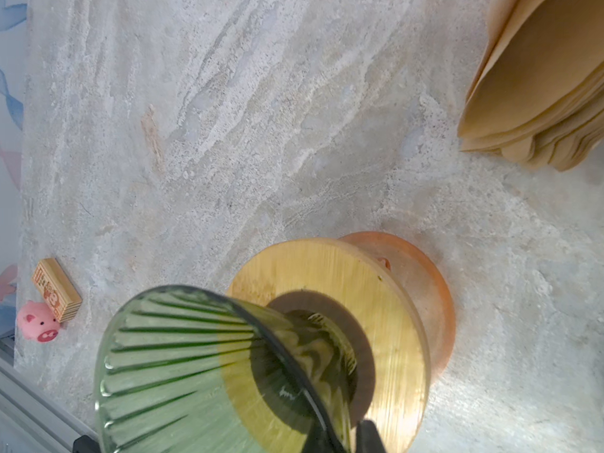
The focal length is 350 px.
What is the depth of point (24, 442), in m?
0.446
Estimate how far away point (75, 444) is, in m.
0.390
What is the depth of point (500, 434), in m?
0.220
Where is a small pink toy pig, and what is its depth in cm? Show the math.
Location: (40, 328)
Edges: (25, 303), (48, 342)
Size in the image = √((48 − 25)² + (342 − 303)²) = 45 px
Real size ≈ 4.6 cm
Distance from the camera = focal length × real size / size in the image = 350 × 4.6 / 45 = 35.8 cm
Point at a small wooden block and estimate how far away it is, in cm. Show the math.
Location: (61, 297)
Edges: (38, 262), (73, 316)
Size in the image = √((73 − 38)² + (316 − 262)²) = 64 px
Real size ≈ 6.5 cm
Distance from the camera = focal length × real size / size in the image = 350 × 6.5 / 64 = 35.5 cm
